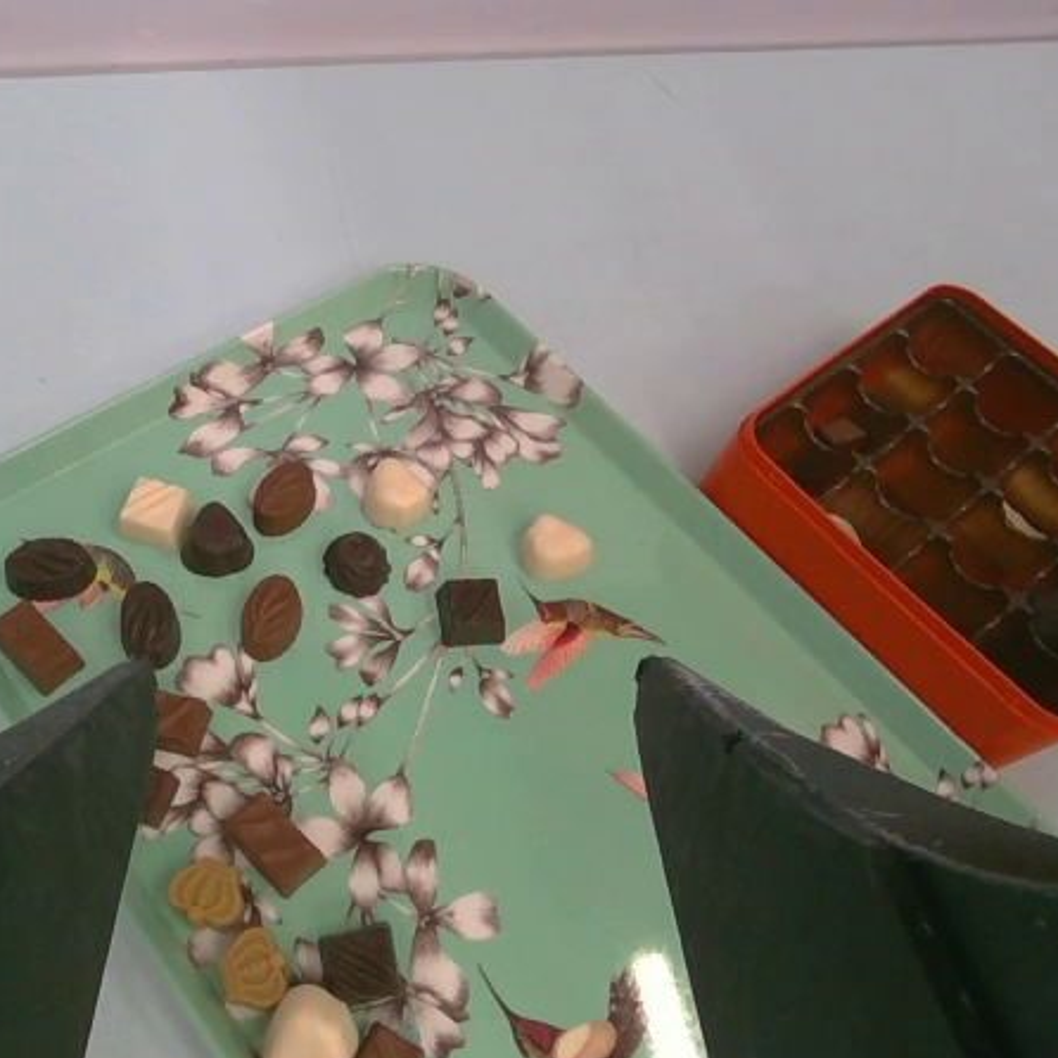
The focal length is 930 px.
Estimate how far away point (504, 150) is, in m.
0.577
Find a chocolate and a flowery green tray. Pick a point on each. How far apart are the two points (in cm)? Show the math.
Chocolate: pixel (357, 565), depth ≈ 39.9 cm
Flowery green tray: pixel (473, 807), depth ≈ 36.3 cm
Gap across the image ≈ 10.6 cm
Depth gap = 39.9 - 36.3 = 3.6 cm
Total distance = sqrt(gap across the image^2 + depth gap^2) = sqrt(10.6^2 + 3.6^2) = 11.2 cm
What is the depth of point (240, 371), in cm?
45.4
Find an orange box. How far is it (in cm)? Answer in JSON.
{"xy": [947, 482], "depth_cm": 43.0}
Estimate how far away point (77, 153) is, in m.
0.530
